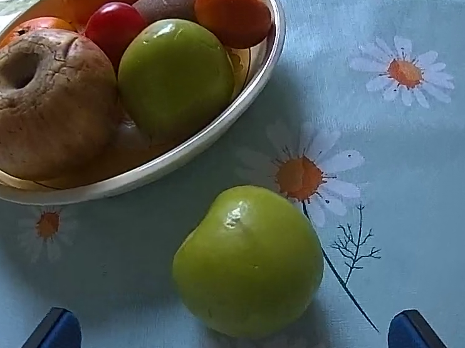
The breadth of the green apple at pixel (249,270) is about 4.4 centimeters.
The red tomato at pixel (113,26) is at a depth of 16.6 centimeters.
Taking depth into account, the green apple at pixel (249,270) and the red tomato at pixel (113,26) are 13.4 centimeters apart.
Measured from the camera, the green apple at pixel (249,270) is 11.5 centimeters away.
